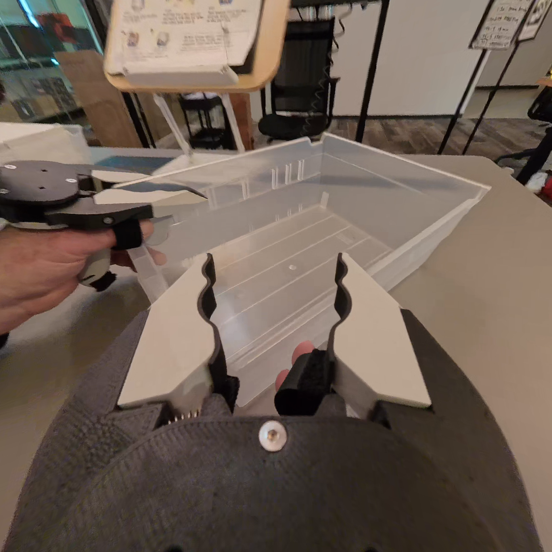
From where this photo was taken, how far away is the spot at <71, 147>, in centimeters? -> approximately 44.3cm
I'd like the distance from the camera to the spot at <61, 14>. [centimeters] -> approximately 375.6cm
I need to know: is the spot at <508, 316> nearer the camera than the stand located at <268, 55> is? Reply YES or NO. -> YES
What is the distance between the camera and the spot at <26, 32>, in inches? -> approximately 143.5in
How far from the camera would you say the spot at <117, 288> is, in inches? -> approximately 11.1in
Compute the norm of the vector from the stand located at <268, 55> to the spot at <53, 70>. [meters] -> approximately 6.141m
